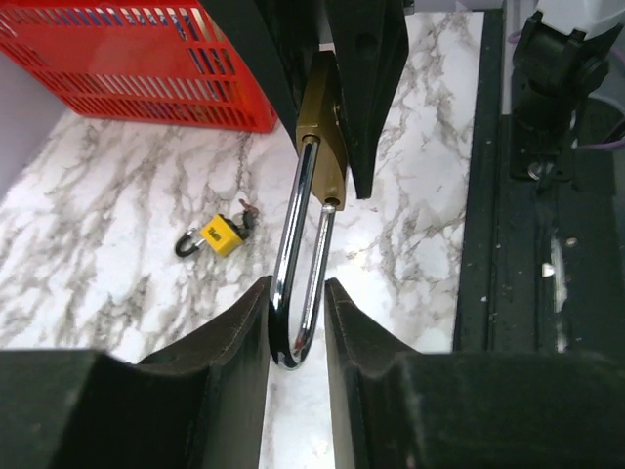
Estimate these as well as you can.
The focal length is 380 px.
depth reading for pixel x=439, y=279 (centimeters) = 42.6
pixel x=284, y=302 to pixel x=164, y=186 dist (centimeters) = 49.5
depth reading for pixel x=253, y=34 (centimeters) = 13.7
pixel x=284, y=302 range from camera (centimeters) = 13.0
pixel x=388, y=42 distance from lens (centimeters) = 15.5
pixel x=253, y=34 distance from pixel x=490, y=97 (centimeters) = 50.7
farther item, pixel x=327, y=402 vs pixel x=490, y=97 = pixel x=490, y=97
